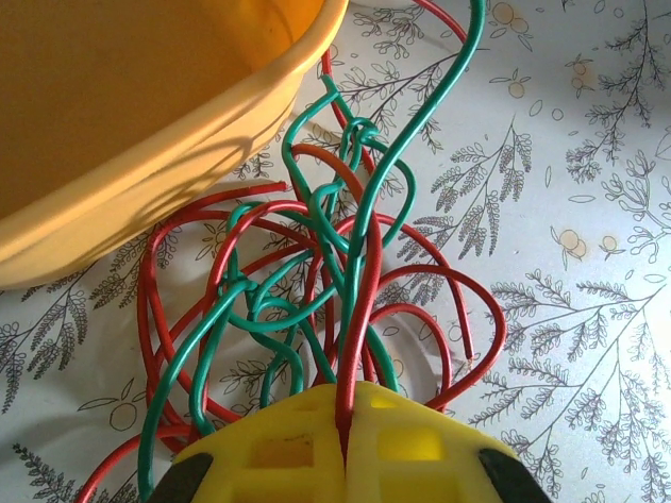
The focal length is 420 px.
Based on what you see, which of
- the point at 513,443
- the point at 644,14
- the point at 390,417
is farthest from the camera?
the point at 644,14

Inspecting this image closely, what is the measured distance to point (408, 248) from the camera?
0.163 meters

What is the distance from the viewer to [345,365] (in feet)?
0.246

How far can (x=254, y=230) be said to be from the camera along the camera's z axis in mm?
154

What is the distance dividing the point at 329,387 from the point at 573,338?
0.127 meters

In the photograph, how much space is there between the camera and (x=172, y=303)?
142mm

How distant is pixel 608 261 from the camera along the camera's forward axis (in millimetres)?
179

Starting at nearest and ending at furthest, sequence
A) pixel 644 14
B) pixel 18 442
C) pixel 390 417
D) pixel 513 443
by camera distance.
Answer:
pixel 390 417 → pixel 18 442 → pixel 513 443 → pixel 644 14

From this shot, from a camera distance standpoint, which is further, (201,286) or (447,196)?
(447,196)

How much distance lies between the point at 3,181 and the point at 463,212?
16.8 cm

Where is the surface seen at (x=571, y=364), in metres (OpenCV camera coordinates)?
(0.095, 0.045, 0.165)

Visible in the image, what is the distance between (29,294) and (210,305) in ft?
0.207

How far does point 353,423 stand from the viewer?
7.2 cm

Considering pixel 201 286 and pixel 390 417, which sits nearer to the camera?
pixel 390 417

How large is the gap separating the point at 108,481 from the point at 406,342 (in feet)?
0.351

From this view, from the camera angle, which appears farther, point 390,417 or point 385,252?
point 385,252

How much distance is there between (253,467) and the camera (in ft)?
0.208

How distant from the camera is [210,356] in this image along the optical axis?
0.115 meters

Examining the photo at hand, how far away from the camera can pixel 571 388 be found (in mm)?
162

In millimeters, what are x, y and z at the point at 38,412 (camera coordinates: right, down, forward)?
(-92, 50, 128)

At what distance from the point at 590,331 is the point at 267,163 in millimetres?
149

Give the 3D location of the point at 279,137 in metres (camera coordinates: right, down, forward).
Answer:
(-0.022, -0.045, 0.163)

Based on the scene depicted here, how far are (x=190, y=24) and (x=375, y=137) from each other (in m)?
0.087
